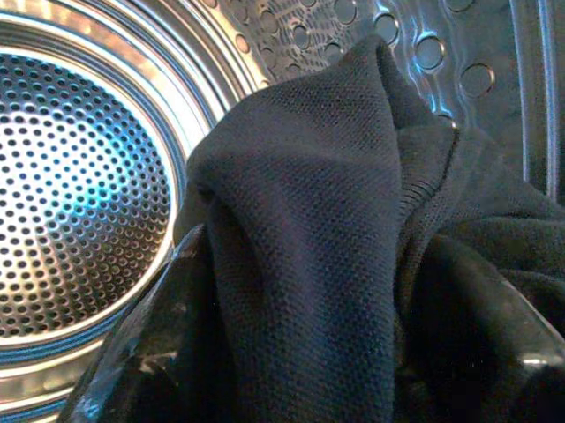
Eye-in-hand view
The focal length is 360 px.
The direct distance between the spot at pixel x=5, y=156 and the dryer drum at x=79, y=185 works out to 3.0 in.
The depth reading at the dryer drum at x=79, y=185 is 16.3 in.
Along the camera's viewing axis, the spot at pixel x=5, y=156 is 15.1 in out.
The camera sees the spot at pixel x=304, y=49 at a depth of 14.1 in.
